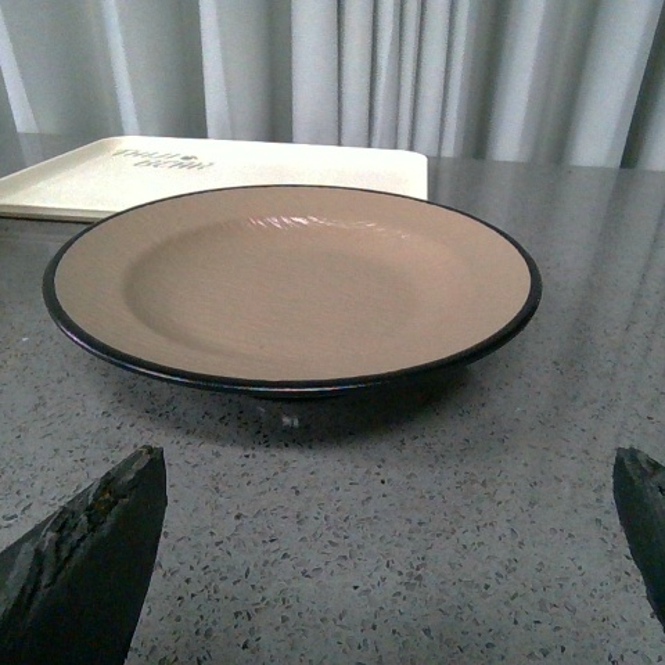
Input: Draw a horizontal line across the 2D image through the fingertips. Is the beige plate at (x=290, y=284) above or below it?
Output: Above.
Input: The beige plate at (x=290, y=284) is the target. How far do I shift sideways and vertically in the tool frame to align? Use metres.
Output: Left: 0.032 m, then down: 0.054 m.
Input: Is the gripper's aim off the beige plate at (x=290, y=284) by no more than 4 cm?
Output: No
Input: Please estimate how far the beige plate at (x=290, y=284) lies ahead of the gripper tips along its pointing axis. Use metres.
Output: Approx. 0.198 m.
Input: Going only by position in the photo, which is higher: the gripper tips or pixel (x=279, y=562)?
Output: The gripper tips.
